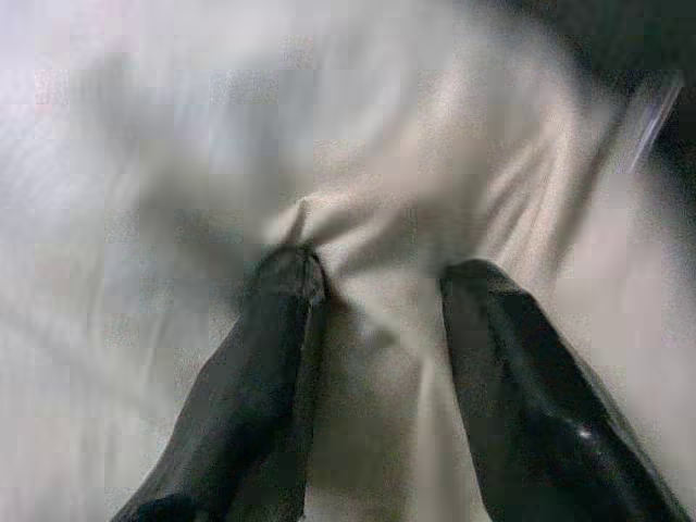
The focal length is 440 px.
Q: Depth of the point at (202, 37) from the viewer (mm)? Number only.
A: 86
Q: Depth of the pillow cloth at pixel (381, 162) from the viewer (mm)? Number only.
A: 93
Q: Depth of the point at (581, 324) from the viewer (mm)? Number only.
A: 101
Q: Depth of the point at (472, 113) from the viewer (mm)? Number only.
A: 101
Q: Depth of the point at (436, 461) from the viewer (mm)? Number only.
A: 91
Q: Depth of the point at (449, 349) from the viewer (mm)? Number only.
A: 95
